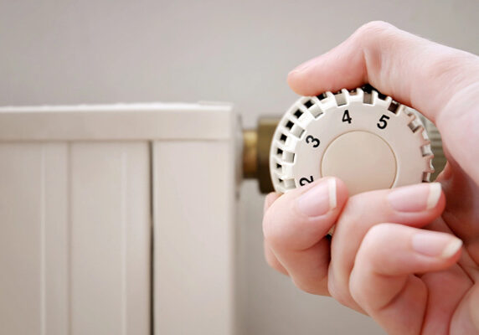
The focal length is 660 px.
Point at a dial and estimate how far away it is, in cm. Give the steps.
Position in the image: (350, 141)
Edges: (271, 143), (429, 141)
Size in pixels = √((429 - 271)² + (143 - 141)²) = 158 px
Real size ≈ 5.0 cm
Depth = focal length × real size / size in pixels = 660 × 5.0 / 158 = 20.9 cm
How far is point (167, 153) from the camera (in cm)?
28.1
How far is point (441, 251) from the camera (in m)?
0.188
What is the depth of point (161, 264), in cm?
28.3
